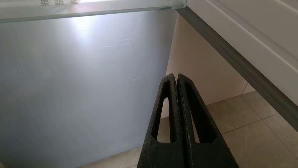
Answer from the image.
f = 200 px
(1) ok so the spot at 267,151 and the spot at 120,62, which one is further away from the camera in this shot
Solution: the spot at 267,151
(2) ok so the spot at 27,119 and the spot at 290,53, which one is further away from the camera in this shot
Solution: the spot at 27,119
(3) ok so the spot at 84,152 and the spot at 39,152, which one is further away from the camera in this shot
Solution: the spot at 84,152
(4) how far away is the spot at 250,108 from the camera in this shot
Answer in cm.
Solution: around 132.9 cm
